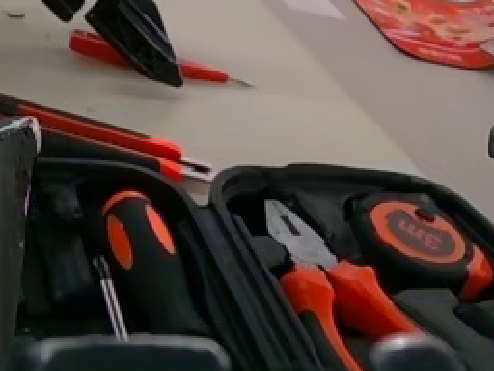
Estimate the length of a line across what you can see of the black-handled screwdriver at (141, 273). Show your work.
Actual size ≈ 2.4 cm
Edge pixels: (119, 282), (180, 258)
Size in the image = √((180 - 119)² + (282 - 258)²) = 66 px
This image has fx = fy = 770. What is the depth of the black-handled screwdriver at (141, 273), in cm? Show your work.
Depth = focal length · actual size / size in the image = 770 · 2.4 / 66 = 28.0 cm
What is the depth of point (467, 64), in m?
0.68
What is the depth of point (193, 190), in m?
0.38
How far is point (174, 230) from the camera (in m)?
0.31
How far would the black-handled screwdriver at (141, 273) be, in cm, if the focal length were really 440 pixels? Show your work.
Depth = focal length · actual size / size in the image = 440 · 2.4 / 66 = 16.0 cm
